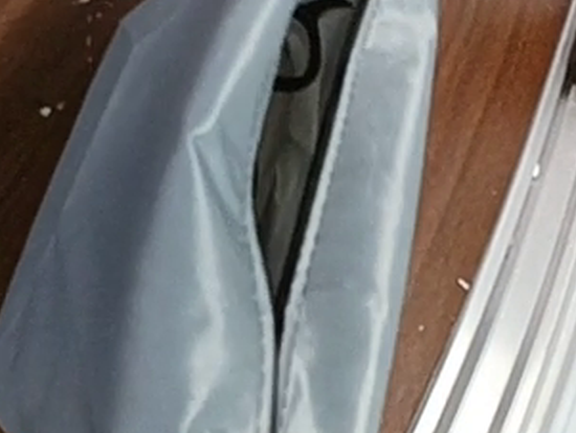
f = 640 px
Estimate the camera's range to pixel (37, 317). ~128mm
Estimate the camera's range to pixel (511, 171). ~317mm
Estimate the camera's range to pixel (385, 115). ~140mm
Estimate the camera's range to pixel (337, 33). ~143mm
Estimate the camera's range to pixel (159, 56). ~135mm
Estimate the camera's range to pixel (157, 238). ~100mm
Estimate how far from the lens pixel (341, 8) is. ~146mm
